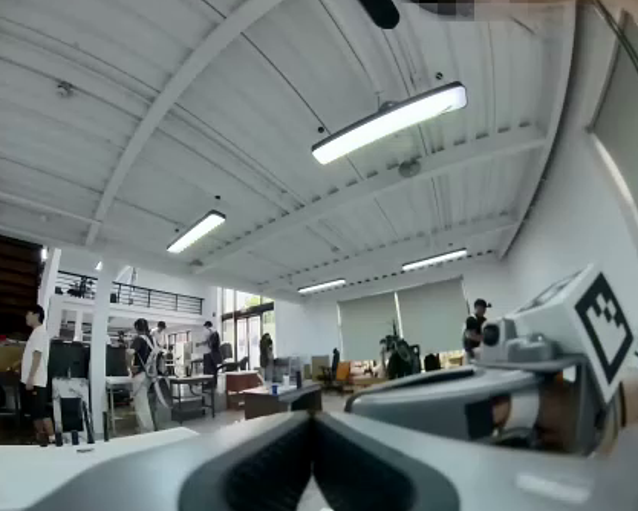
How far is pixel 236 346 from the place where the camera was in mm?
4798

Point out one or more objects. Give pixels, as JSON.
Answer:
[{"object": "white ribbed ceiling", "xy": [115, 58]}]

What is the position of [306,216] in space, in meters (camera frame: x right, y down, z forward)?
(-0.143, -0.470, 2.785)

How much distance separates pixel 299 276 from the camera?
484.3cm

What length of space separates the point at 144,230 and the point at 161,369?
76.80 inches

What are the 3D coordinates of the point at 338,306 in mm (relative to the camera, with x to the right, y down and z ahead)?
(446, 1119, 4982)

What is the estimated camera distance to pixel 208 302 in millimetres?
5183

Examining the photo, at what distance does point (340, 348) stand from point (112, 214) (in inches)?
183.93

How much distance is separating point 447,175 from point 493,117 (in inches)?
33.84

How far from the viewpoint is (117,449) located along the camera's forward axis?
2.420ft

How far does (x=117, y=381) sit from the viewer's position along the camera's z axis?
2.200 metres

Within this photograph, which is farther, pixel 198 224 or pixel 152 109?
pixel 198 224

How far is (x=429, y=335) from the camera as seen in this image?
14.386 feet

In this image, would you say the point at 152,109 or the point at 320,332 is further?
the point at 320,332

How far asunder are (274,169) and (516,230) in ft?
13.004

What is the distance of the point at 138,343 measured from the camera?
7.701 ft

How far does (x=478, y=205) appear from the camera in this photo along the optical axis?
10.154 ft

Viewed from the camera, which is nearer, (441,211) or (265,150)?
(265,150)
